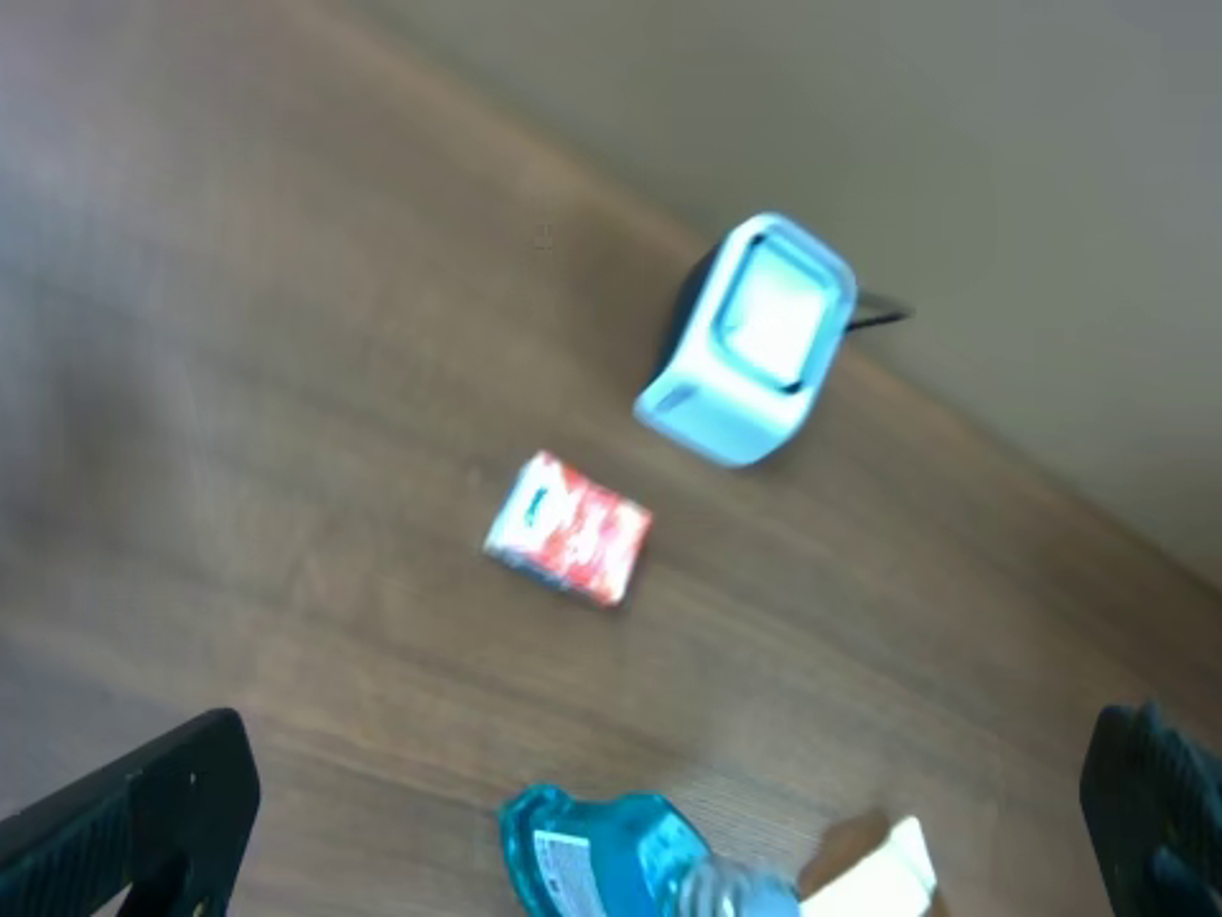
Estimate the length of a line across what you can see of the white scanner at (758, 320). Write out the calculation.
Physical span ≈ 14.8 cm
Edges: (701, 453), (800, 226)
Apparent span = √((800 - 701)² + (453 - 226)²) = 248 px
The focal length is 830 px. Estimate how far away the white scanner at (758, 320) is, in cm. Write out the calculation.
Distance = focal length × physical span / apparent span = 830 × 14.8 / 248 = 49.5 cm
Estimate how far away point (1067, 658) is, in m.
0.657
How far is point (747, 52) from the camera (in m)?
0.463
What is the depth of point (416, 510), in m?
0.415
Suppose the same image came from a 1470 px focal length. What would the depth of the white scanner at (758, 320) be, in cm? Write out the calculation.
Distance = focal length × physical span / apparent span = 1470 × 14.8 / 248 = 87.7 cm
